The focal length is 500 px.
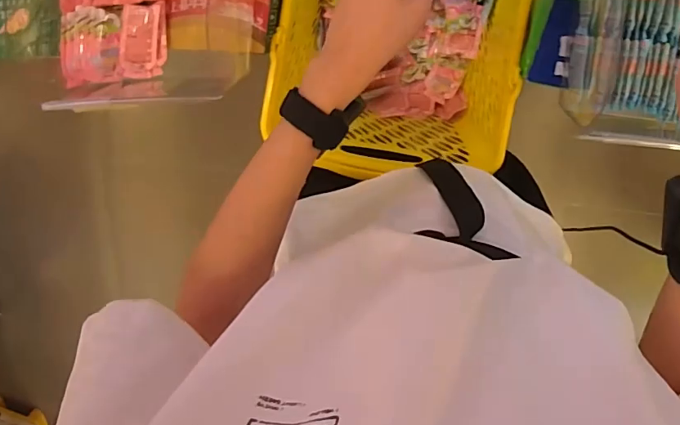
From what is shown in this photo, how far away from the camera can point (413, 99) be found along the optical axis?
77.5 cm

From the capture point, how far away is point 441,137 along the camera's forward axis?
70.8cm

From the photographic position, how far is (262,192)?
394mm

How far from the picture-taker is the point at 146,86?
56.3cm

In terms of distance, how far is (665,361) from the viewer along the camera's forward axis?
13.80 inches

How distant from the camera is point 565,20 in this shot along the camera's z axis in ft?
1.636

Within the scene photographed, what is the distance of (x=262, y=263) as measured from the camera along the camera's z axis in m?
0.410
